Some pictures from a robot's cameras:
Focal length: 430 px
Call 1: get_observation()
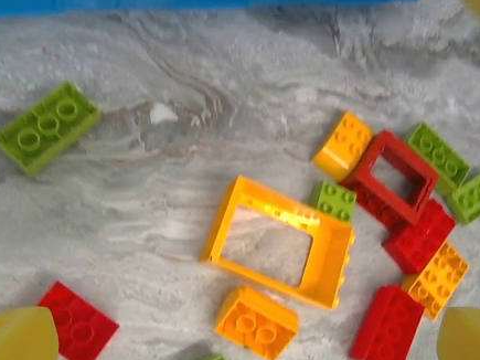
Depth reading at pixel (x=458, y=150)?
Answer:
In this image, the depth of pixel (x=458, y=150) is roughly 42.9 centimeters.
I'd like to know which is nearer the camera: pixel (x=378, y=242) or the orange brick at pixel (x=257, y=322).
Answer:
Between pixel (x=378, y=242) and the orange brick at pixel (x=257, y=322), the one more in the foreground is the orange brick at pixel (x=257, y=322).
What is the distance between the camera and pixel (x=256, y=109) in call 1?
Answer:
The depth of pixel (x=256, y=109) in call 1 is 36.9 centimeters.
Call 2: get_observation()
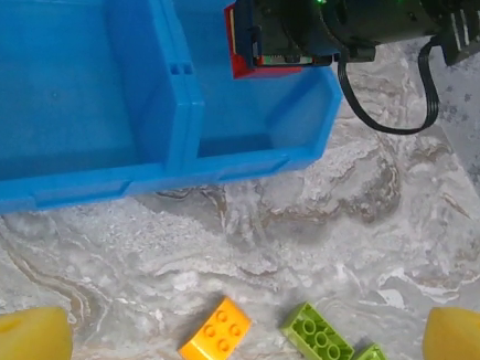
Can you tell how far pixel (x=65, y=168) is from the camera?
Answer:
The distance from the camera to pixel (x=65, y=168) is 37.2 centimeters.
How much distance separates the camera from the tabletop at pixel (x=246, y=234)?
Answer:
The camera sees the tabletop at pixel (x=246, y=234) at a depth of 42.6 centimeters.
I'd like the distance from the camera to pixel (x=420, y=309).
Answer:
Pixel (x=420, y=309) lies at roughly 48.2 centimeters from the camera.
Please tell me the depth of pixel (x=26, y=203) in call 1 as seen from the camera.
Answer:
The range from the camera to pixel (x=26, y=203) in call 1 is 29.0 centimeters.
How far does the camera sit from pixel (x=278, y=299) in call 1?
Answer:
Measured from the camera, pixel (x=278, y=299) in call 1 is 32.7 centimeters away.
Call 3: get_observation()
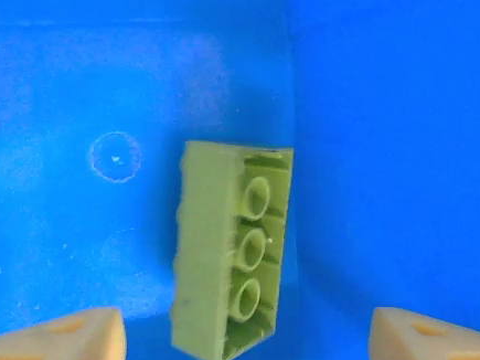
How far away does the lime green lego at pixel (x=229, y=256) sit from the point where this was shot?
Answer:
The lime green lego at pixel (x=229, y=256) sits 12.4 centimeters from the camera.
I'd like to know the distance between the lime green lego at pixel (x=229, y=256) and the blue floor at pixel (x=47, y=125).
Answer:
The actual distance between the lime green lego at pixel (x=229, y=256) and the blue floor at pixel (x=47, y=125) is close to 7.0 centimeters.
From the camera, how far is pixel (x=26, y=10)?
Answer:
Pixel (x=26, y=10) lies at roughly 12.7 centimeters from the camera.
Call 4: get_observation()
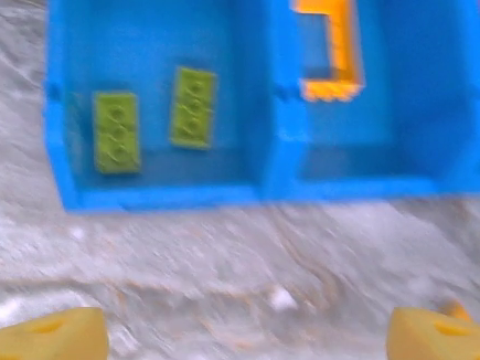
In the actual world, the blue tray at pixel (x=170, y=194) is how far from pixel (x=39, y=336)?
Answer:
The blue tray at pixel (x=170, y=194) and pixel (x=39, y=336) sit about 23.9 centimeters from each other.
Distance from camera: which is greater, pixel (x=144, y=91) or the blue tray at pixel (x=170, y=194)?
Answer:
Ranking pixel (x=144, y=91) and the blue tray at pixel (x=170, y=194) by depth, the farther comes out as pixel (x=144, y=91).
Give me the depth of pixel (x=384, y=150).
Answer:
Pixel (x=384, y=150) sits 41.0 centimeters from the camera.
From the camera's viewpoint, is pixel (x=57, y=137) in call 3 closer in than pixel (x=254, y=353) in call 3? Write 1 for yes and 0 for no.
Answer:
1
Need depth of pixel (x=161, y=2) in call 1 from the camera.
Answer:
Pixel (x=161, y=2) in call 1 has a depth from the camera of 33.2 centimeters.
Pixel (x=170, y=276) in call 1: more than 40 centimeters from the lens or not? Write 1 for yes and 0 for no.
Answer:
0
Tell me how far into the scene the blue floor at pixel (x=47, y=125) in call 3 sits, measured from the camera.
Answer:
Along the camera's viewing axis, the blue floor at pixel (x=47, y=125) in call 3 is 13.4 centimeters out.
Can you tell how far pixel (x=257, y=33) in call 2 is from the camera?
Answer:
Seen from the camera, pixel (x=257, y=33) in call 2 lies at a depth of 27.4 centimeters.
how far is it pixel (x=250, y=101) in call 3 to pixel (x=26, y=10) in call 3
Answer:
distance from pixel (x=250, y=101) in call 3 to pixel (x=26, y=10) in call 3 is roughly 7.5 centimeters
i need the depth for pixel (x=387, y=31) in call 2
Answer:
The depth at pixel (x=387, y=31) in call 2 is 22.1 centimeters.
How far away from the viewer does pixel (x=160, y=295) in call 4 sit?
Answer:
In camera coordinates, pixel (x=160, y=295) in call 4 has a depth of 35.5 centimeters.
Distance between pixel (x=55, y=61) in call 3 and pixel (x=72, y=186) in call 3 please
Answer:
The distance of pixel (x=55, y=61) in call 3 from pixel (x=72, y=186) in call 3 is about 4.0 centimeters.
